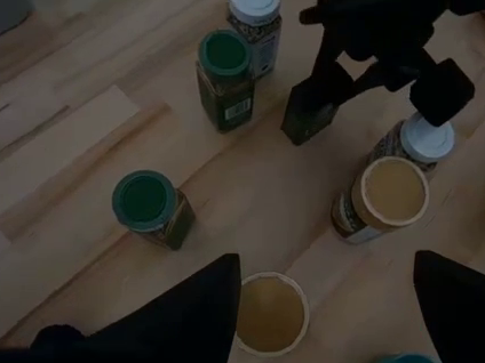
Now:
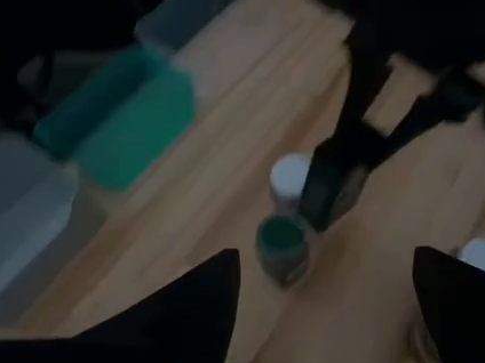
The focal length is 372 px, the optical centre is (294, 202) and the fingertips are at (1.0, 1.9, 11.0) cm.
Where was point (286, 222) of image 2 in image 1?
[233, 38]
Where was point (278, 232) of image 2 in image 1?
[223, 48]
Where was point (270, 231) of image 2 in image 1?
[214, 45]
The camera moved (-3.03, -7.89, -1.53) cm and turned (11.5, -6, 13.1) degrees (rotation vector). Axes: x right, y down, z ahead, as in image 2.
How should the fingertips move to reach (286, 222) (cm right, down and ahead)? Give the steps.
In image 1: (233, 38)
Lens distortion: small
Corrected for the turn = (233, 38) rotated by (-11.5, 6, -13.1) degrees = (250, 134)
Parallax in y = 134 - 222 = -88 px
Pixels from centre = 134 - 202 = -68 px
Depth = (focal length * move down - pixels from centre * move ahead) / parallax = (372 * (-7.89) - (-68) * (-1.53)) / (-88) = (-2935.08 - 104.04) / (-88) = -3039.12 / (-88) = 34.5 cm
Right of the camera = (x - centre x) * depth / focal length = (286 - 294) * 34.5 / 372 = -0.7 cm
Down from the camera = (y - centre y) * depth / focal length = (222 - 202) * 34.5 / 372 = 1.9 cm
Offset = (right, down, depth) - fingertips = (-0.7, 1.9, 34.5) - (1.0, 1.9, 11.0) = (-1.7, 0.0, 23.5) cm
Between the fingers? no
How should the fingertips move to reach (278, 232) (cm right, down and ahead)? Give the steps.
In image 1: (223, 48)
Lens distortion: small
Corrected for the turn = (223, 48) rotated by (-11.5, 6, -13.1) degrees = (243, 145)
Parallax in y = 145 - 232 = -87 px
Pixels from centre = 145 - 202 = -57 px
Depth = (focal length * move down - pixels from centre * move ahead) / parallax = (372 * (-7.89) - (-57) * (-1.53)) / (-87) = (-2935.08 - 87.21) / (-87) = -3022.29 / (-87) = 34.7 cm
Right of the camera = (x - centre x) * depth / focal length = (278 - 294) * 34.7 / 372 = -1.5 cm
Down from the camera = (y - centre y) * depth / focal length = (232 - 202) * 34.7 / 372 = 2.8 cm
Offset = (right, down, depth) - fingertips = (-1.5, 2.8, 34.7) - (1.0, 1.9, 11.0) = (-2.5, 0.9, 23.7) cm
Between the fingers? no
